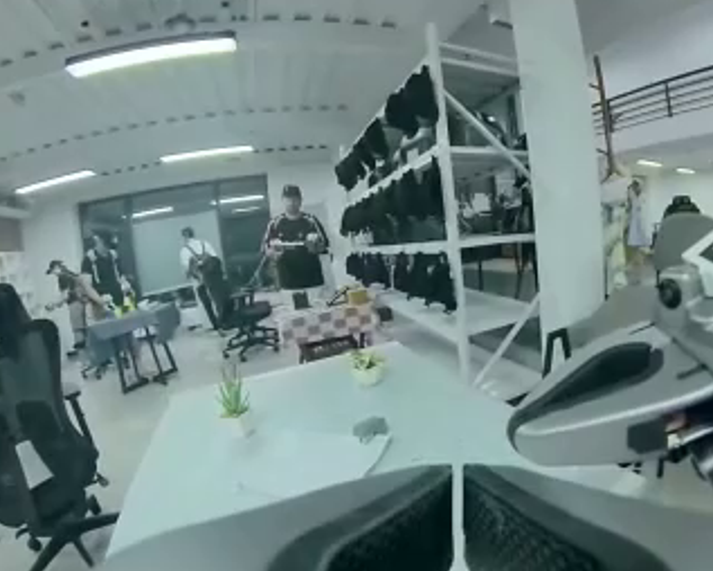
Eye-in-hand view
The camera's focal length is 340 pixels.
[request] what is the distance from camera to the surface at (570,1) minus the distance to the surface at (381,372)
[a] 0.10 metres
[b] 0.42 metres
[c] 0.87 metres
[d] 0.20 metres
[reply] b
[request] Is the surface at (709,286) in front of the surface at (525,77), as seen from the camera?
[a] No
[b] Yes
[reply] b
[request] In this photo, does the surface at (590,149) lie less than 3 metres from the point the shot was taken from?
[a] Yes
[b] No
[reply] a
